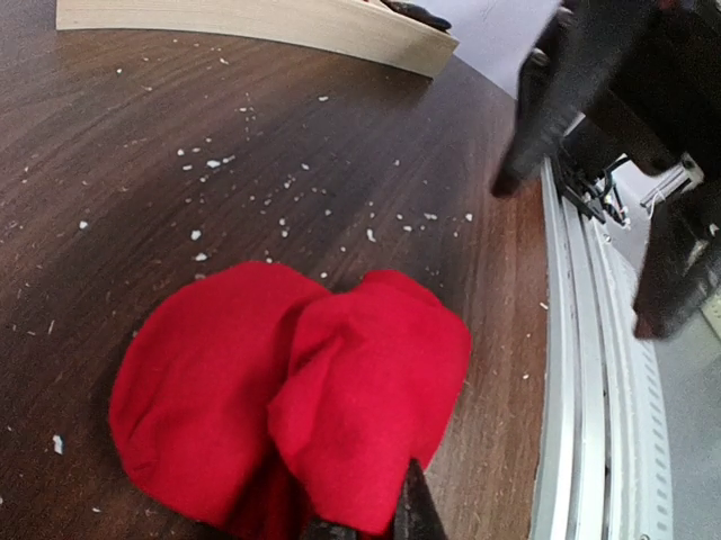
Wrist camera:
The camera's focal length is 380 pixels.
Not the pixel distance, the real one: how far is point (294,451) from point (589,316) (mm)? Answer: 223 millimeters
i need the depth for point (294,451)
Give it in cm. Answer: 7.4 centimeters
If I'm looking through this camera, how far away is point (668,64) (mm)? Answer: 84 millimeters
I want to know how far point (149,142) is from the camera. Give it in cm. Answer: 13.5 centimeters
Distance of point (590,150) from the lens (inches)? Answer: 13.9 inches
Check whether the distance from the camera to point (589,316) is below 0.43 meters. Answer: yes
